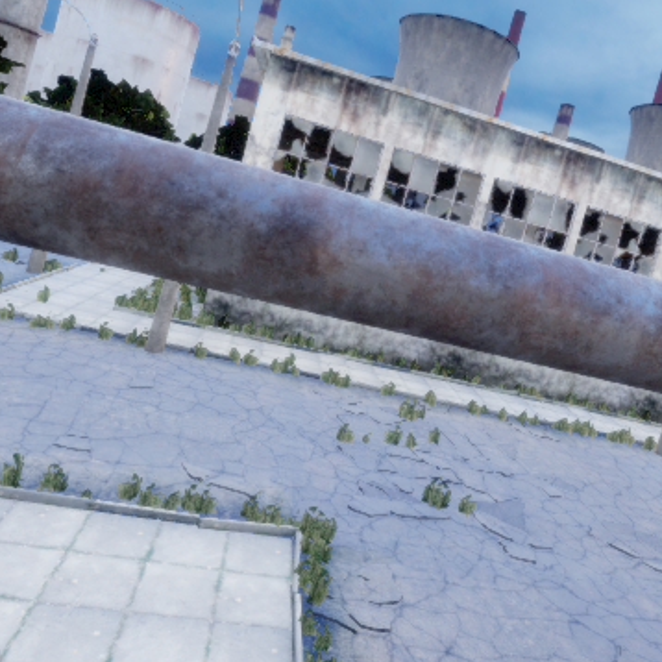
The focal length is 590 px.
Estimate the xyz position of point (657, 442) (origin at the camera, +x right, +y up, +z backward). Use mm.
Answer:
(12137, -4122, -21236)

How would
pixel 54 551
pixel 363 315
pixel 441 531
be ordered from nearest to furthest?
pixel 363 315, pixel 54 551, pixel 441 531

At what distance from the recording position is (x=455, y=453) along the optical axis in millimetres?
15393

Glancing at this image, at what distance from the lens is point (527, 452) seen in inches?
666

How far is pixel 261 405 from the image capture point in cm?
1567

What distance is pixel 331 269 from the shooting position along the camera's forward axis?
2.50 m

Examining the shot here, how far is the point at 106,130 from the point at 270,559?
8247 mm

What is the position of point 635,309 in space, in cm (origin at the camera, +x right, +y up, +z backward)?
(146, 10, -267)

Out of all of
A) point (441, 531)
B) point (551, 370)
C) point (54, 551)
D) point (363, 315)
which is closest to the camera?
point (363, 315)

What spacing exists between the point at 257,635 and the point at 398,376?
1410 centimetres

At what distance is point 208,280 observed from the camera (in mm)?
2582

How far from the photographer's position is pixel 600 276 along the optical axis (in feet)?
8.85

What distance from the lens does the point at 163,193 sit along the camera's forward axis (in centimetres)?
241

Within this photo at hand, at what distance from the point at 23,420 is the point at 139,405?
7.70 ft

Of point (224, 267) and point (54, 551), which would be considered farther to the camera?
point (54, 551)

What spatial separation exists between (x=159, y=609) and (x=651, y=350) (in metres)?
7.29

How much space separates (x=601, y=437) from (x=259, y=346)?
1224 centimetres

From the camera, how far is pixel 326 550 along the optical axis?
9867mm

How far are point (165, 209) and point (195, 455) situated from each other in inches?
408

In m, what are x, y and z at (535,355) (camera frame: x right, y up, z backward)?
(0.98, -0.11, -2.76)

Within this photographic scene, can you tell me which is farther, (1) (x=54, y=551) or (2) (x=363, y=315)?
(1) (x=54, y=551)

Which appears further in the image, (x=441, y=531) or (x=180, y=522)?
(x=441, y=531)

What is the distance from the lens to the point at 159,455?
39.4 ft
